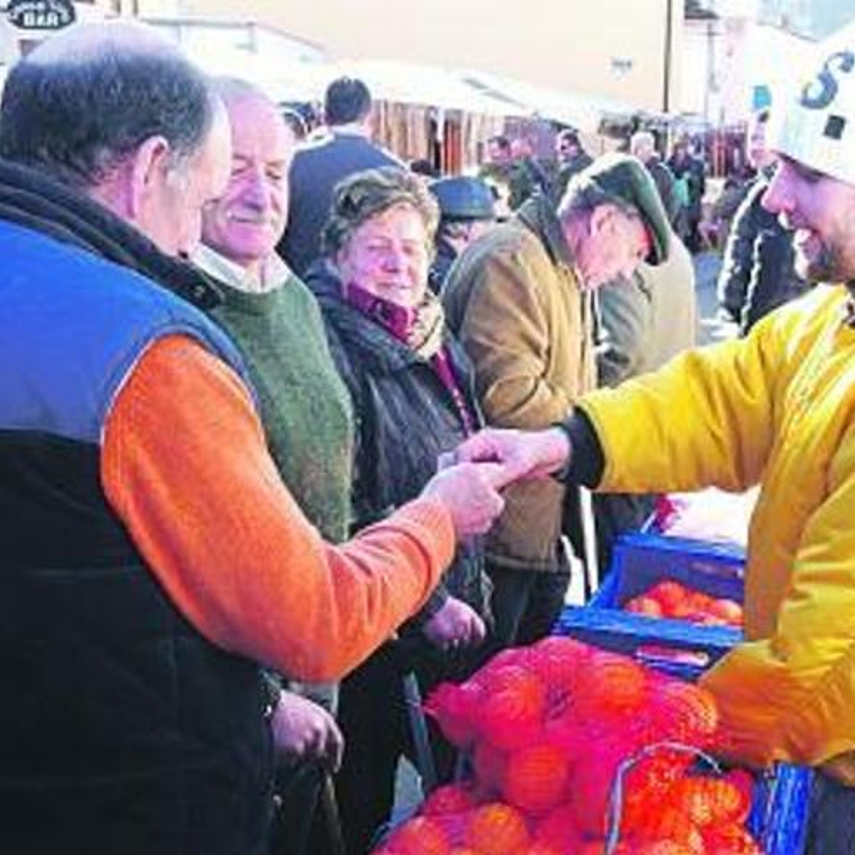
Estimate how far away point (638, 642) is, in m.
2.916
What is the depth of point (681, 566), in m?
3.639
